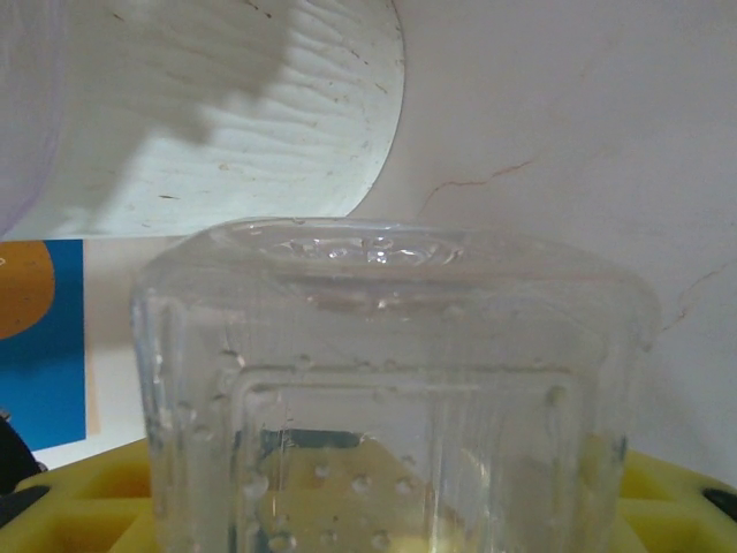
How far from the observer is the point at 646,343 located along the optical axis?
20.7cm

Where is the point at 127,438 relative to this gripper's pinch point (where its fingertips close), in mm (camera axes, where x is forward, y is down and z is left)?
(540, 195, 339)

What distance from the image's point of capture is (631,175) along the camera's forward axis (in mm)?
213

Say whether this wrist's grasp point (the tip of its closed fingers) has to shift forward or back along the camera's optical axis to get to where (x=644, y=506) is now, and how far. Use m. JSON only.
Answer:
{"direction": "back", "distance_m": 0.033}

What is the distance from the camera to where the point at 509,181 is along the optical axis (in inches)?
10.31

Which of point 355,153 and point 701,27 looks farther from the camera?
point 355,153

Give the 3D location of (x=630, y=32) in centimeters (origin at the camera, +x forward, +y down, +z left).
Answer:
(21.2, -11.5, -12.5)

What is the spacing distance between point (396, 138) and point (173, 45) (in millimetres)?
166

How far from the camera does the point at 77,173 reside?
0.209 m

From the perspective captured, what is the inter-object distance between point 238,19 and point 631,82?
0.194 metres

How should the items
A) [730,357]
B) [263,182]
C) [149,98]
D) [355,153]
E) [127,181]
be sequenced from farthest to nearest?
[355,153], [263,182], [127,181], [149,98], [730,357]

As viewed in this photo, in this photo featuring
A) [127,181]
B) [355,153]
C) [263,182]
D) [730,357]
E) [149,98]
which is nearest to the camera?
[730,357]

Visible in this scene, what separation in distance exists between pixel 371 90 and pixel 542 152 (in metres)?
0.120

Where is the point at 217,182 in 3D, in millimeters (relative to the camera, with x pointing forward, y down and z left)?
(263, -55, 87)

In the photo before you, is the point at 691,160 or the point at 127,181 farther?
the point at 127,181

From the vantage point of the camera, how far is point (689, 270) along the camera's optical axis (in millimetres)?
197

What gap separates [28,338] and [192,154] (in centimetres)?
46.1

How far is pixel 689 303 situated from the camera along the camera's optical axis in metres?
0.197

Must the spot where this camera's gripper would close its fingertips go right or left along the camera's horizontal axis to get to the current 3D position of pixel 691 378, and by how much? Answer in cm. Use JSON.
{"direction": "right", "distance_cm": 14.2}

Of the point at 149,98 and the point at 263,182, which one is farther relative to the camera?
the point at 263,182

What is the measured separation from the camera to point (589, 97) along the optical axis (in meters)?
0.227

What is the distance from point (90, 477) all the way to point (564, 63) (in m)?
0.264

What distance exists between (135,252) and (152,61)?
0.473 m

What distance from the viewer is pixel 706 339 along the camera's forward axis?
19.3 cm

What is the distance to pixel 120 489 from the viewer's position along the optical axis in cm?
6.7

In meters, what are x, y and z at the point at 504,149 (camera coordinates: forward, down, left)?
(0.263, -0.074, -0.081)

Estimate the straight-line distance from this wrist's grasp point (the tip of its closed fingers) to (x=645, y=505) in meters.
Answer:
0.049
